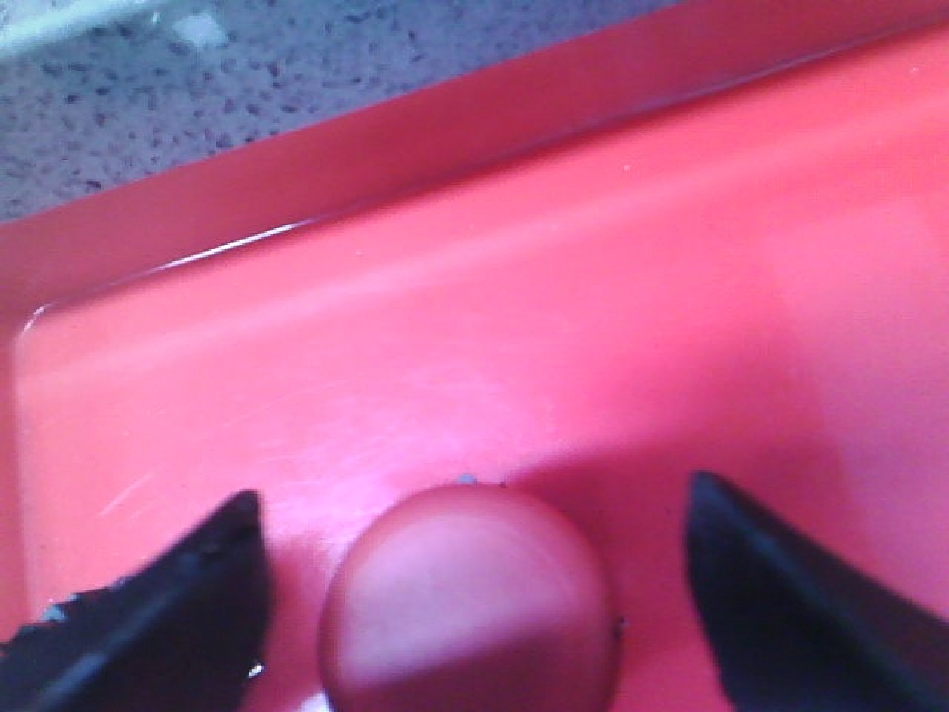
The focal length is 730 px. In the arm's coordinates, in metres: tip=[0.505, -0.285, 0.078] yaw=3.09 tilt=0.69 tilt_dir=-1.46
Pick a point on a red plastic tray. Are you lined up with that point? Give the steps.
Red plastic tray: at (657, 297)
Going straight down, the gripper lands at: (488, 539)
Gap right in the image: about 0.035 m
Gap up in the image: about 0.057 m
Image right, in the arm's axes = (cos(yaw), sin(yaw)) = (cos(3.09), sin(3.09)) = (-0.999, 0.052)
Image up, in the arm's axes = (-sin(yaw), cos(yaw)) = (-0.052, -0.999)
Move = gap right * image right + gap up * image up = 0.035 * (-0.999, 0.052) + 0.057 * (-0.052, -0.999) = (-0.038, -0.055) m
Target = tip + move = (0.505, -0.285) + (-0.038, -0.055) = (0.467, -0.340) m
Distance to move = sqrt((-0.038)^2 + (-0.055)^2) = 0.067 m
Lined up (within 0.02 m)? 0.067 >= 0.02, so no
